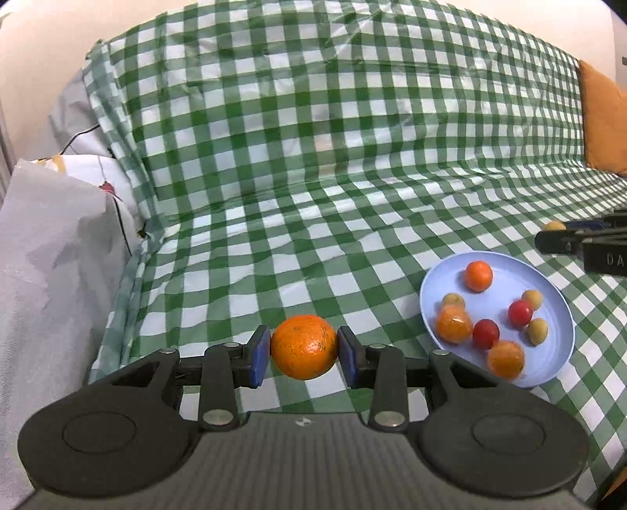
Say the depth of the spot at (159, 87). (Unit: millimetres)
approx. 394 millimetres
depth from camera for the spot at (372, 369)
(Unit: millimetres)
approx. 96 millimetres
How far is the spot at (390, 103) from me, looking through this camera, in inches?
approx. 20 inches
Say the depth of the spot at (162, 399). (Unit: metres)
approx. 0.06 metres
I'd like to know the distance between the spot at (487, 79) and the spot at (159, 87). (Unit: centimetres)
approx. 72 centimetres
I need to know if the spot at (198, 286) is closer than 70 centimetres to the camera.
yep
